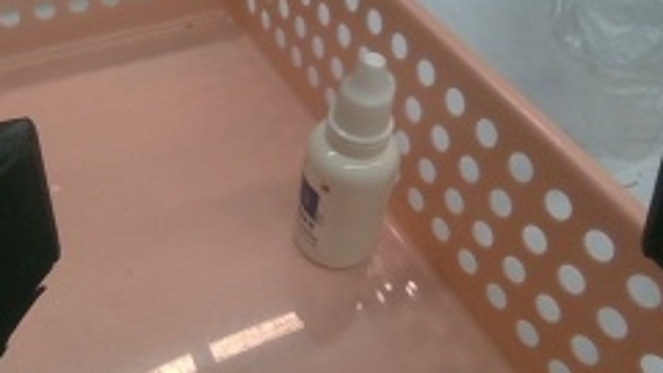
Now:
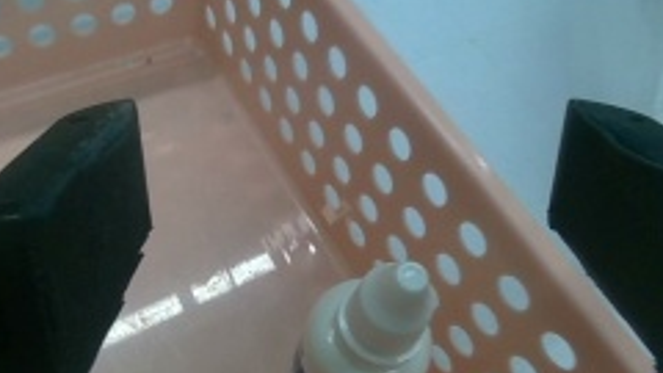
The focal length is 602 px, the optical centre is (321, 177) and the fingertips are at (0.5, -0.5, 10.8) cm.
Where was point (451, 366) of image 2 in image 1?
[422, 200]
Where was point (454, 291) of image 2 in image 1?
[419, 126]
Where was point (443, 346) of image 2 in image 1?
[415, 185]
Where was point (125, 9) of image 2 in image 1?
out of view
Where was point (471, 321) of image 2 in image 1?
[432, 147]
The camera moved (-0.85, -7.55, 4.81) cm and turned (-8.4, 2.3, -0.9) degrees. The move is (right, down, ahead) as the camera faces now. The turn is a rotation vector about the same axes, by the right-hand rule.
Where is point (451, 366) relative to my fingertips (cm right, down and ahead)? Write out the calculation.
Match in image 1: (422, 200)
Lens distortion: small
Corrected for the turn = (422, 200) rotated by (8.4, -2.3, 0.9) degrees = (398, 113)
Shift in y = 113 − 366 = -253 px
Pixels from centre = 113 − 177 = -64 px
Depth = (focal length × move down − pixels from centre × move ahead) ÷ shift = (602 × (-7.55) − (-64) × 4.81) ÷ (-253) = (-4545.1 − (-307.84)) ÷ (-253) = -4237.26 ÷ (-253) = 16.7 cm
Right of the camera = (x − centre x) × depth ÷ focal length = (451 − 321) × 16.7 ÷ 602 = 3.6 cm
Down from the camera = (y − centre y) × depth ÷ focal length = (366 − 177) × 16.7 ÷ 602 = 5.2 cm
From the fingertips = (right, down, depth) − fingertips = (3.6, 5.2, 16.7) − (0.5, -0.5, 10.8) = (3.1, 5.7, 5.9) cm
Between the fingers? no
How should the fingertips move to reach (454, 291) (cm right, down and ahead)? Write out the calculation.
Match in image 1: (419, 126)
Lens distortion: small
Corrected for the turn = (419, 126) rotated by (8.4, -2.3, 0.9) degrees = (398, 37)
Shift in y = 37 − 291 = -254 px
Pixels from centre = 37 − 177 = -140 px
Depth = (focal length × move down − pixels from centre × move ahead) ÷ shift = (602 × (-7.55) − (-140) × 4.81) ÷ (-254) = (-4545.1 − (-673.4)) ÷ (-254) = -3871.7 ÷ (-254) = 15.2 cm
Right of the camera = (x − centre x) × depth ÷ focal length = (454 − 321) × 15.2 ÷ 602 = 3.4 cm
Down from the camera = (y − centre y) × depth ÷ focal length = (291 − 177) × 15.2 ÷ 602 = 2.9 cm
From the fingertips = (right, down, depth) − fingertips = (3.4, 2.9, 15.2) − (0.5, -0.5, 10.8) = (2.9, 3.4, 4.4) cm
Between the fingers? no
